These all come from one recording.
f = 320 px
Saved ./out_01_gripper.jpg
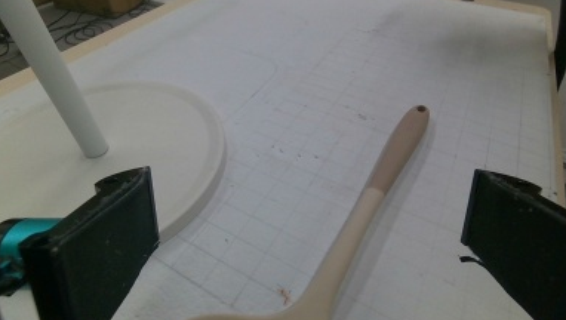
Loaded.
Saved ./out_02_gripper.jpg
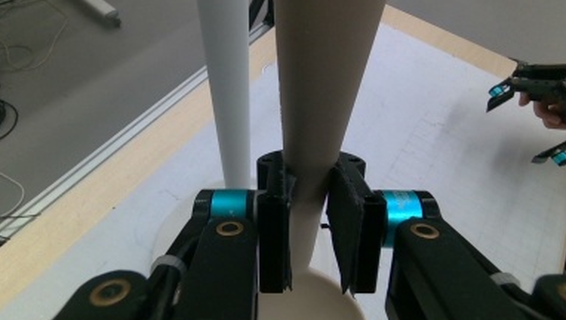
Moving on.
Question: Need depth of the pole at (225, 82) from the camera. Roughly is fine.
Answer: 14 centimeters

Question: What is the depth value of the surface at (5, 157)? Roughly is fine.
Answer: 112 centimeters

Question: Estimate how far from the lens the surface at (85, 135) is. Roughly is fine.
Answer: 121 centimeters

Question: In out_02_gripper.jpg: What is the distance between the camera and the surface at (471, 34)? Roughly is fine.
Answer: 166 centimeters

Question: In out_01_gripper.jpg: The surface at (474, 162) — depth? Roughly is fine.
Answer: 28 centimeters

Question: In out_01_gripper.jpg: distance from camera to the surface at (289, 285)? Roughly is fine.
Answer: 19 centimeters

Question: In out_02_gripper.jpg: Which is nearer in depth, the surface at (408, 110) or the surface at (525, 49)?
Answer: the surface at (408, 110)

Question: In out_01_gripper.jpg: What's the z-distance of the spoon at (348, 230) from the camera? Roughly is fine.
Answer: 22 centimeters

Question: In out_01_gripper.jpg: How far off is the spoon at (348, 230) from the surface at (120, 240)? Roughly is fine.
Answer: 17 centimeters

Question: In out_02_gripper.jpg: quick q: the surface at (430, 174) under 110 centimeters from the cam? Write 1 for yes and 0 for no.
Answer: 1

